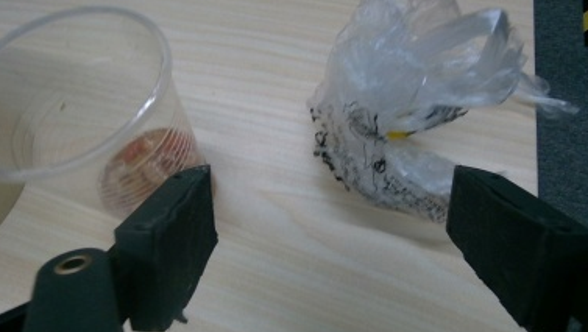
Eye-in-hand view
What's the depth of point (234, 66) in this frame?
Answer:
It's about 9.3 inches away.
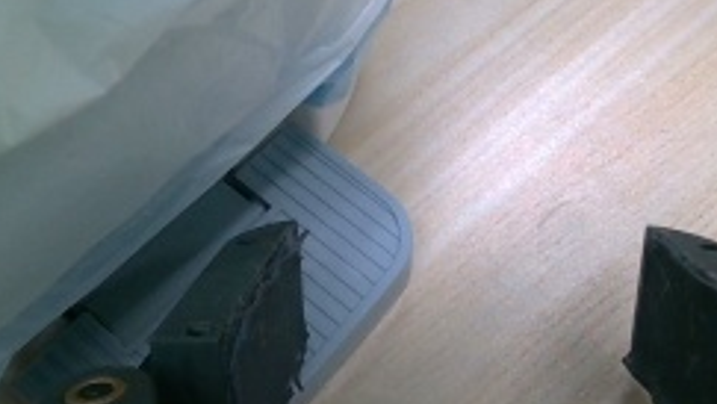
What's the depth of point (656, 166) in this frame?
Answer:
It's about 5.0 inches away.
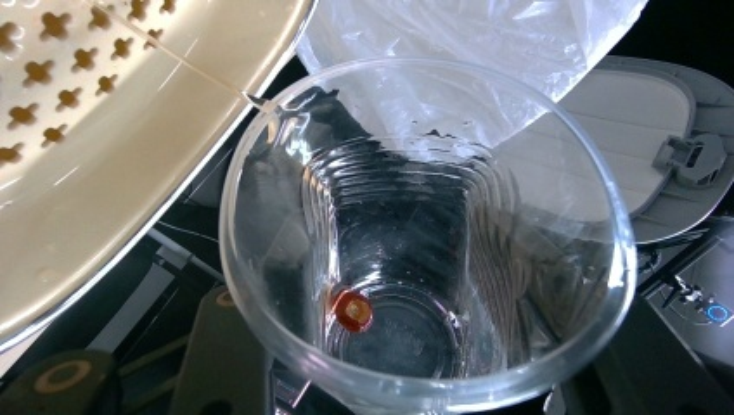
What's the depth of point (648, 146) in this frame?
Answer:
It's about 13.1 inches away.
